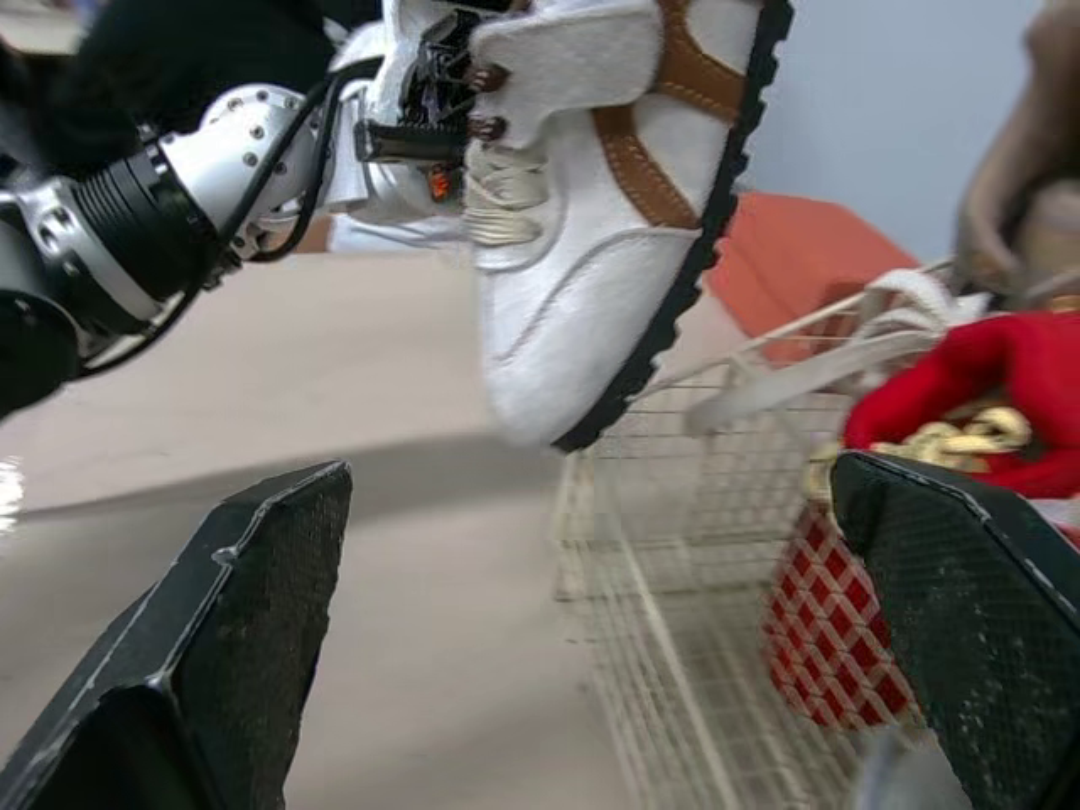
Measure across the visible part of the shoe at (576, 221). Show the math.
Real span ≈ 7.0 cm
Endpoints: (465, 217), (723, 228)
Span in pixels = √((723 - 465)² + (228 - 217)²) = 258 px
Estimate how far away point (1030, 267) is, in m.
0.21
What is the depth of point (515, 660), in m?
0.30
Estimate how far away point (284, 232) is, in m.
0.28
